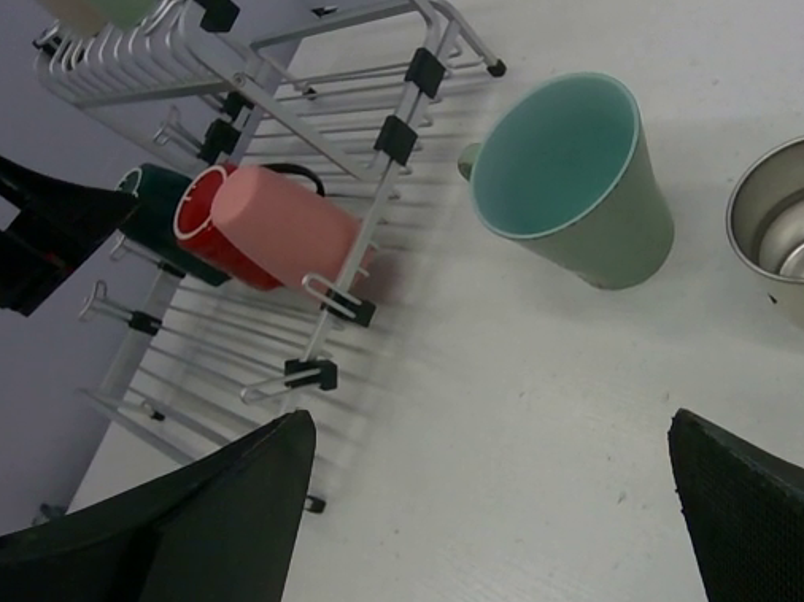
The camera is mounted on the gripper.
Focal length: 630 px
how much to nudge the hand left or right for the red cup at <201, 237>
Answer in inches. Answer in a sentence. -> Laterally, the red cup at <201, 237> lies away from the gripper tips by 9.2 inches left.
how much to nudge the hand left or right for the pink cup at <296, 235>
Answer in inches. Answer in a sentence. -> Laterally, the pink cup at <296, 235> lies away from the gripper tips by 5.6 inches left.
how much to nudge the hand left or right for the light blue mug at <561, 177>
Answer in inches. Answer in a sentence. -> Laterally, the light blue mug at <561, 177> lies away from the gripper tips by 1.8 inches right.
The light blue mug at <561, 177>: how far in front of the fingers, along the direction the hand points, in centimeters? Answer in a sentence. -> The gripper's remaining advance to be level with the light blue mug at <561, 177> is 26.1 centimeters.
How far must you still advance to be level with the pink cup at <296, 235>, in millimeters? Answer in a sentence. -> In the gripper's forward direction, the gap from the tips to the pink cup at <296, 235> measures 265 millimeters.
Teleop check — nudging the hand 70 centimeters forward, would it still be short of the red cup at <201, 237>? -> no
